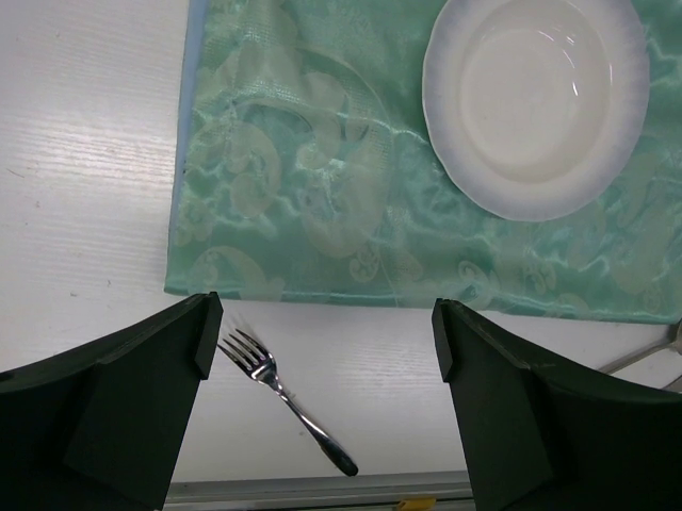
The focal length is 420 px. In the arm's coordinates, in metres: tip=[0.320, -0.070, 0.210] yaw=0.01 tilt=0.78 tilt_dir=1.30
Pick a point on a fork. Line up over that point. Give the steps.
Fork: at (249, 356)
Where the gripper would land: (271, 248)
Error right in the image ~ -0.019 m
Error up in the image ~ -0.092 m
Image right, in the arm's axes = (cos(yaw), sin(yaw)) = (cos(0.01), sin(0.01)) = (1.000, 0.010)
Image up, in the arm's axes = (-sin(yaw), cos(yaw)) = (-0.010, 1.000)
Move = error right * image right + error up * image up = -0.019 * (1.000, 0.010) + (-0.092) * (-0.010, 1.000) = (-0.018, -0.092) m
Goal = tip + move = (0.320, -0.070) + (-0.018, -0.092) = (0.302, -0.162) m
Length of the move = sqrt((-0.018)**2 + (-0.092)**2) = 0.094 m
Lined up already (within 0.02 m)? 0.094 >= 0.02, so no
